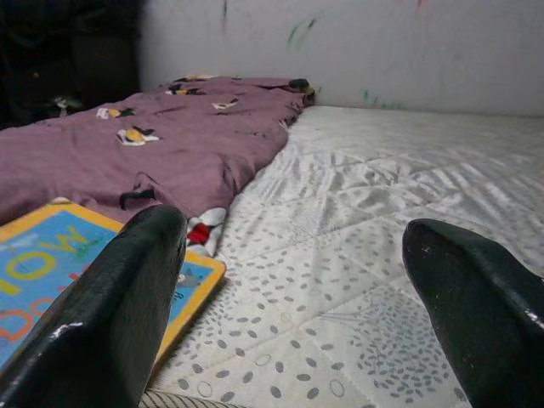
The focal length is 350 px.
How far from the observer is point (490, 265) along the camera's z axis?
0.225ft

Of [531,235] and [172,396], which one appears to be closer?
[172,396]

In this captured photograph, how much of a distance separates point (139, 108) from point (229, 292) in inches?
35.00

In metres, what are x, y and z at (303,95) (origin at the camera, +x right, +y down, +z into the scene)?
(0.114, -0.404, 1.288)

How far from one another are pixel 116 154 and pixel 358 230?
1.367 ft

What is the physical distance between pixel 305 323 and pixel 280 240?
0.126 metres

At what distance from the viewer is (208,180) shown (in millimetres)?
439

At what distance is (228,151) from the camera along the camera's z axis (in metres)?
0.614

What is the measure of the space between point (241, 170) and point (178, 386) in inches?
14.11

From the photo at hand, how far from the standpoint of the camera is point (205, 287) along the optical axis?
10.90 inches

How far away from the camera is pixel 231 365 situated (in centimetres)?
22.5

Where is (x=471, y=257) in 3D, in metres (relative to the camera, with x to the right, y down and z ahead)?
(0.042, 0.011, 0.073)

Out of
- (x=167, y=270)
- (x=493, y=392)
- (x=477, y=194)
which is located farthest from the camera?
(x=477, y=194)

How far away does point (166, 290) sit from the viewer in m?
0.086

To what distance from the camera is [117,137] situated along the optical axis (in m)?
0.691

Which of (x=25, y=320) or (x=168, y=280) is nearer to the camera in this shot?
(x=168, y=280)

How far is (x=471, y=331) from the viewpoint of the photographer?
7.1 centimetres

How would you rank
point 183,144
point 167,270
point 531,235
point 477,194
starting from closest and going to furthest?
point 167,270 < point 531,235 < point 477,194 < point 183,144

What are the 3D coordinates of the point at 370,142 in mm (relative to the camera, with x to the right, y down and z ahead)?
(229, -145, 815)

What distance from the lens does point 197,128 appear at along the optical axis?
798 millimetres

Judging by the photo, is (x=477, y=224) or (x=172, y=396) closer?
(x=172, y=396)

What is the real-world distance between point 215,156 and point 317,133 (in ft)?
1.497

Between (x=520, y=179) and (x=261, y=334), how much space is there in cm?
57.4
